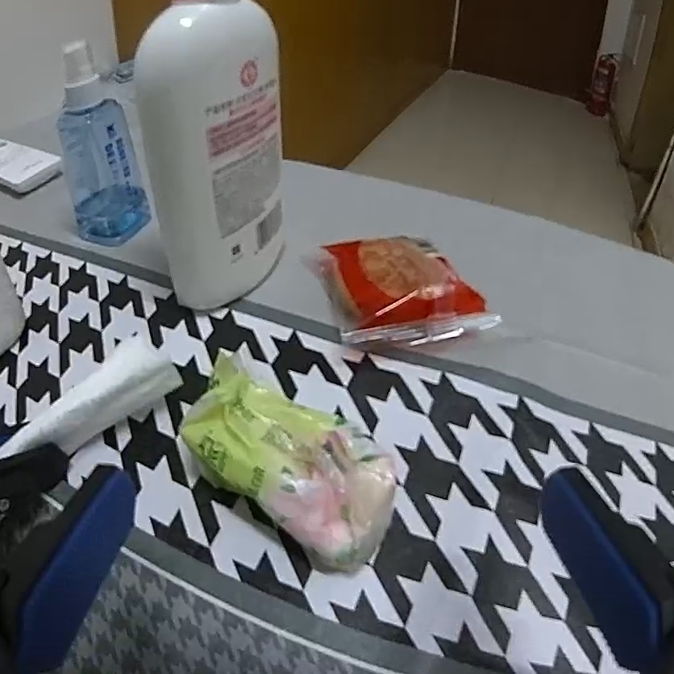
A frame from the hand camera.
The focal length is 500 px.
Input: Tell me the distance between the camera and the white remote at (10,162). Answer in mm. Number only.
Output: 368
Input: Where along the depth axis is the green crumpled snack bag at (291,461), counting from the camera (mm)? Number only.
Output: 148
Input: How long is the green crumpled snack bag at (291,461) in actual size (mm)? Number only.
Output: 74
